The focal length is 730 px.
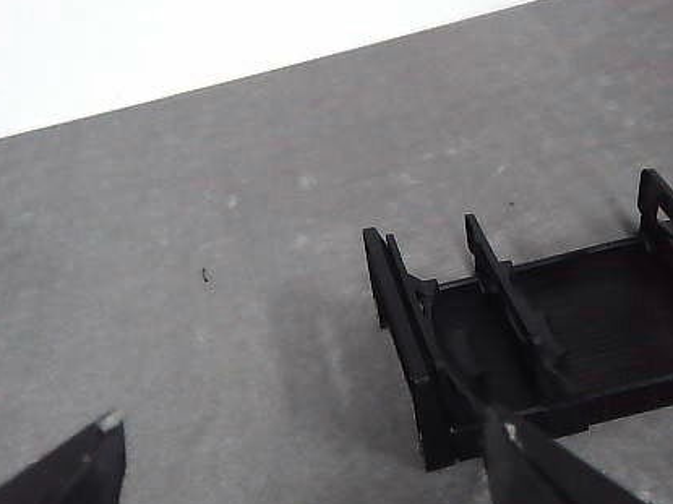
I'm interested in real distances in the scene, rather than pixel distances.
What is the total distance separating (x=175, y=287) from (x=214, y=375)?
9.3 centimetres

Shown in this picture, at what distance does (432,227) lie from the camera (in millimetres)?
542

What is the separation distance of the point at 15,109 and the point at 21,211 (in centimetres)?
14.8

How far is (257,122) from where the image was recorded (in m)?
0.684

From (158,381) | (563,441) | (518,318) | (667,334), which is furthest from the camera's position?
(158,381)

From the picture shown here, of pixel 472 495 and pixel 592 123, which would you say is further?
pixel 592 123

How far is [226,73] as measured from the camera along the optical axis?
0.753 m

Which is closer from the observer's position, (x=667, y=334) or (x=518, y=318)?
(x=518, y=318)

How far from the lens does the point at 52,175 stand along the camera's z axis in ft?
2.215

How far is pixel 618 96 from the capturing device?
0.622m

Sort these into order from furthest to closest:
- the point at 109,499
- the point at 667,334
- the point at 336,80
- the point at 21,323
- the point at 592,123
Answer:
the point at 336,80, the point at 592,123, the point at 21,323, the point at 667,334, the point at 109,499

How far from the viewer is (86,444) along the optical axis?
0.347 feet

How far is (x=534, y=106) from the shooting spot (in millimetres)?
632

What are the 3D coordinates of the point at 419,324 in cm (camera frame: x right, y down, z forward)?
(4.2, 3.7, 37.2)

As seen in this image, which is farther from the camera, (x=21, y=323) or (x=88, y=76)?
(x=88, y=76)

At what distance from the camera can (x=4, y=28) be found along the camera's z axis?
680mm

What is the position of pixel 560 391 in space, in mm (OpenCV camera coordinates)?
(120, 75, 401)

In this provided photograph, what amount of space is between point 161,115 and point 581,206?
0.409 metres

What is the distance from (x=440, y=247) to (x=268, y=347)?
14.3cm

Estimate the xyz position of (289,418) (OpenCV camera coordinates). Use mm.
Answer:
(-28, 100, 441)

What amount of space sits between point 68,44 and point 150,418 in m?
0.416

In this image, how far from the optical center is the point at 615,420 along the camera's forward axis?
0.408m
